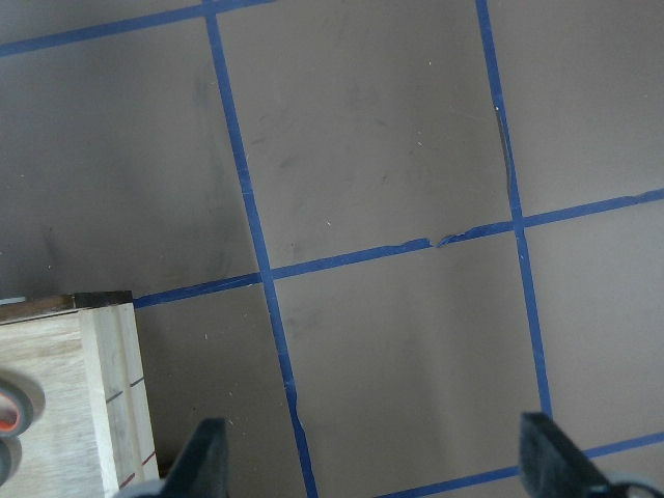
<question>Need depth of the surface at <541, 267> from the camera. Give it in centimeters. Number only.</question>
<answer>45.5</answer>
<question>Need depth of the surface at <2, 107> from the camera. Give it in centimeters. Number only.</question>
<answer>41.6</answer>
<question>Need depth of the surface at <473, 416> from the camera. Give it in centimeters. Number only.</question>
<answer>46.7</answer>
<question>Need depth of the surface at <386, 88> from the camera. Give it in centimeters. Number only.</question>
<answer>43.0</answer>
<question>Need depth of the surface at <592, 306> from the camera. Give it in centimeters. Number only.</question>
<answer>46.1</answer>
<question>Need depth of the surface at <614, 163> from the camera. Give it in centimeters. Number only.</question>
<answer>44.7</answer>
